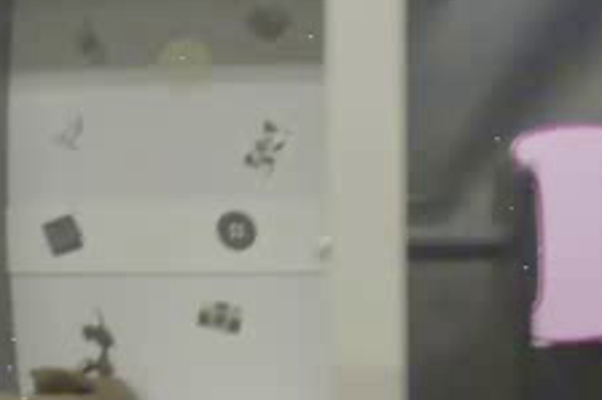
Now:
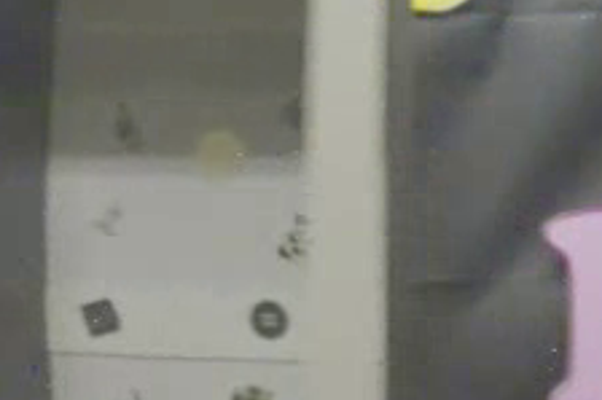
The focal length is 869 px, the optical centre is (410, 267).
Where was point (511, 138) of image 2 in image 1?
[475, 58]
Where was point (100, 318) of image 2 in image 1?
[62, 236]
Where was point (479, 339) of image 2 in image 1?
[447, 260]
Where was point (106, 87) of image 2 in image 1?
[68, 3]
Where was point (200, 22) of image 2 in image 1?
out of view
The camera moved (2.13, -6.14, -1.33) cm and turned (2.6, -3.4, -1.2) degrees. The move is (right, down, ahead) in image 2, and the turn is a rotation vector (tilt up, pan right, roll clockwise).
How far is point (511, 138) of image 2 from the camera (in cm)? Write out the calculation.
Same point in image 1: (475, 58)
Lens distortion: too large to triangulate
Depth by eye ~ 106.0 cm
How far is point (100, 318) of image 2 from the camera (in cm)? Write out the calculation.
Same point in image 1: (62, 236)
Lens distortion: too large to triangulate
Depth by eye ~ 81.3 cm
